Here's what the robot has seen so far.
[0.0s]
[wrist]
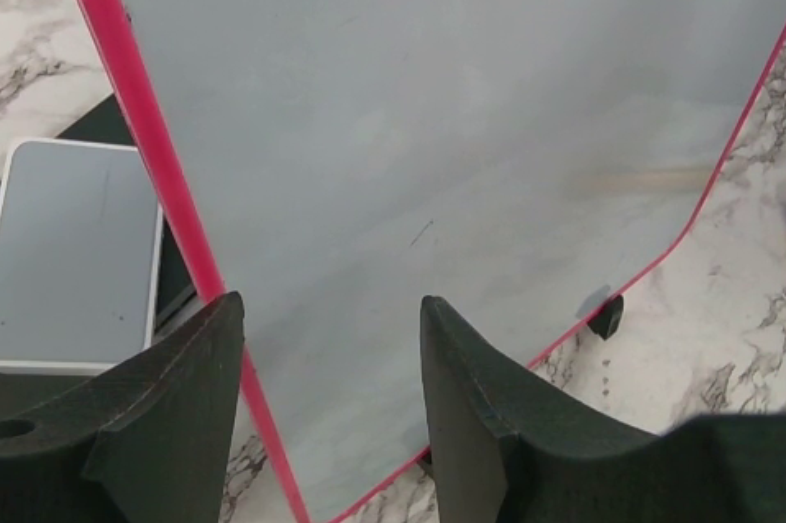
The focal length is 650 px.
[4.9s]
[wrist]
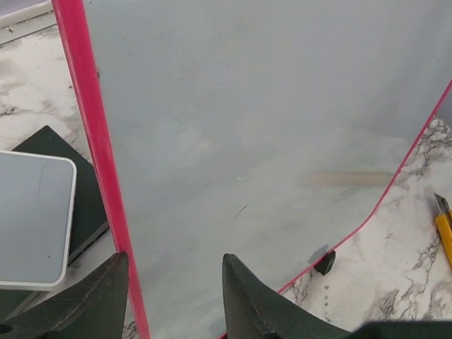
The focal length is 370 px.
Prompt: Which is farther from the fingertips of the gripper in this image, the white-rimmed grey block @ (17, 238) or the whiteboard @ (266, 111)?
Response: The white-rimmed grey block.

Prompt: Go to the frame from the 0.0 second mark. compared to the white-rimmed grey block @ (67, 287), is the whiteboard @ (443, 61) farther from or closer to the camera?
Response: Closer.

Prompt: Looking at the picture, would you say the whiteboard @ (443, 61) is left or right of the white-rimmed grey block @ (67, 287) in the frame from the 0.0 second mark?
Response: Right.

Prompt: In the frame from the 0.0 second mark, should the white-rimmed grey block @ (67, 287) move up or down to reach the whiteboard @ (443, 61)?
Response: Up.

